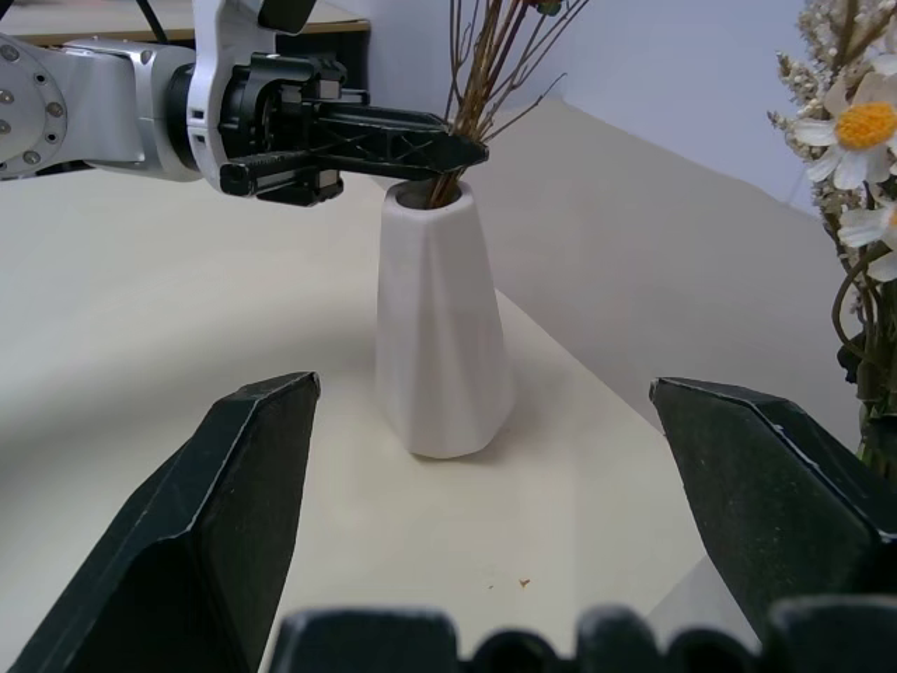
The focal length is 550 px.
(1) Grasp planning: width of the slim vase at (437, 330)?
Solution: To grasp the slim vase at (437, 330), the gripper must open about 64 mm.
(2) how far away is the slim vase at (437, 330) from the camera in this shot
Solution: Looking through the camera, the slim vase at (437, 330) is about 265 mm away.
